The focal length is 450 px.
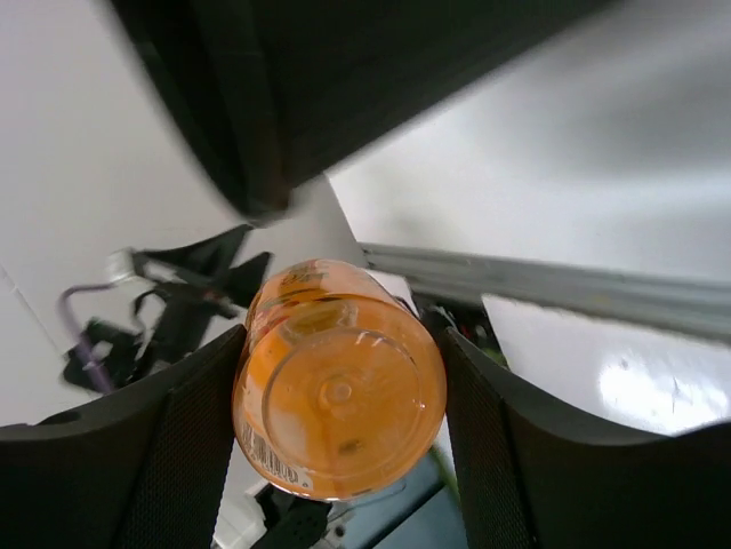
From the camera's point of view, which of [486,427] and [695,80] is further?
[695,80]

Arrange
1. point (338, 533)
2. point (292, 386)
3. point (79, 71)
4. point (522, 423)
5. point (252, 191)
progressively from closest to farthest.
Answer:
1. point (522, 423)
2. point (292, 386)
3. point (252, 191)
4. point (338, 533)
5. point (79, 71)

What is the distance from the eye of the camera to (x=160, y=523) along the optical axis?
0.083 metres

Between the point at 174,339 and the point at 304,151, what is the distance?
1.346 feet

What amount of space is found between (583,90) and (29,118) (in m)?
0.797

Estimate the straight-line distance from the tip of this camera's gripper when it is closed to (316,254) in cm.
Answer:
80.7

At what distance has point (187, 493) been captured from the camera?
0.312 feet

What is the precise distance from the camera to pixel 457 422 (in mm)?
122

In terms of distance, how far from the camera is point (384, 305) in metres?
0.121

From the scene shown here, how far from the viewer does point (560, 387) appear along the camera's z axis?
0.543 metres

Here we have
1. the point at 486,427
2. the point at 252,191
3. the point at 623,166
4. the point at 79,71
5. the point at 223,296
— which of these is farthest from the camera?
the point at 79,71

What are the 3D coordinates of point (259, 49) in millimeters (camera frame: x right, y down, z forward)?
(-29, -63, 120)

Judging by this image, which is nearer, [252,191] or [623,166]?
[252,191]

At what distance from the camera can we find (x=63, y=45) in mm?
710

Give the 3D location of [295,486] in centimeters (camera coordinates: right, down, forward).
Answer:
(-1.9, 5.7, 12.3)

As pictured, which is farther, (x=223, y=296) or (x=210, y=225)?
(x=210, y=225)

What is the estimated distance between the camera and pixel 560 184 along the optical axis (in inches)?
15.73

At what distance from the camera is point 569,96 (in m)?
0.348

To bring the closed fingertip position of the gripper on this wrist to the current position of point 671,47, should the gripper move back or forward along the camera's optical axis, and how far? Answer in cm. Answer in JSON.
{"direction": "forward", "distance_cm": 12.5}

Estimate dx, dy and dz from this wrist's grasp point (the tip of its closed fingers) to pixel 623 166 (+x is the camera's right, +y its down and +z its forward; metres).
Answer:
(0.203, -0.104, 0.190)

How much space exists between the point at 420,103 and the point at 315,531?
1.938ft

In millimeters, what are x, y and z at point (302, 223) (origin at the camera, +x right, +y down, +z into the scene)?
(-131, -119, 923)

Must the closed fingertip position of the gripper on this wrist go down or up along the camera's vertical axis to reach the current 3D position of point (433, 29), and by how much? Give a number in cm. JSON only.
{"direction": "up", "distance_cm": 10.4}

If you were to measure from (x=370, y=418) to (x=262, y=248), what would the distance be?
807 millimetres

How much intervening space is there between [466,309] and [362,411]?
1.783 ft

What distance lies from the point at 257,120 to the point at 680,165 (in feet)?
0.989

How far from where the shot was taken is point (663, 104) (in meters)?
0.293
